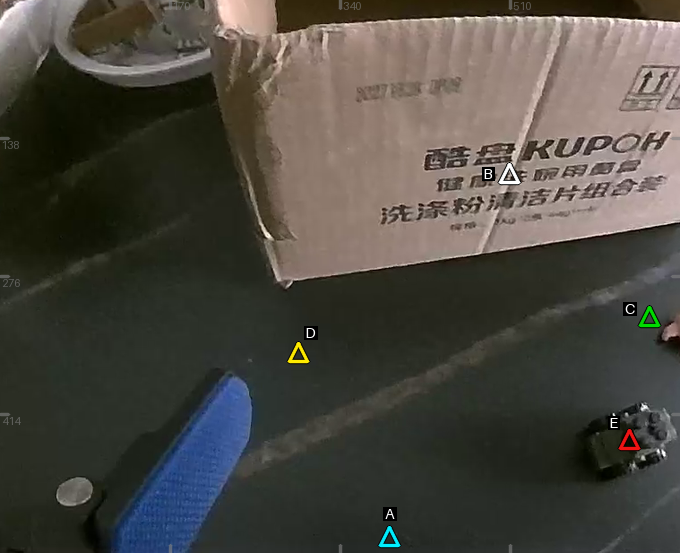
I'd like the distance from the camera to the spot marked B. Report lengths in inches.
About 8.2 inches.

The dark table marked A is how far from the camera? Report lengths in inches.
Roughly 8.5 inches.

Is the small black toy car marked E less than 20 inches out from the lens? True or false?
True

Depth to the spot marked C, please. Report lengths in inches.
The spot marked C sits about 9.9 inches away.

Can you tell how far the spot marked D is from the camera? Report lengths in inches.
I'd say 10.2 inches.

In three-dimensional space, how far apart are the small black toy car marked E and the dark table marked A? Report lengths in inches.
roughly 4.3 inches

